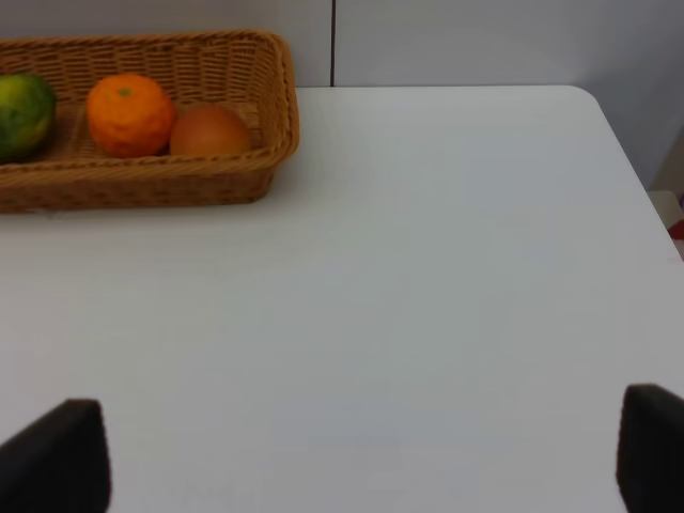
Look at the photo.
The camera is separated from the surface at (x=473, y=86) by 667 millimetres.
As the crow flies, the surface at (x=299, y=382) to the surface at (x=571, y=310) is 203 millimetres.
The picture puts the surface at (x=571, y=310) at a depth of 467 millimetres.
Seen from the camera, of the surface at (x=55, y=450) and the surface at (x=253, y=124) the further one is the surface at (x=253, y=124).
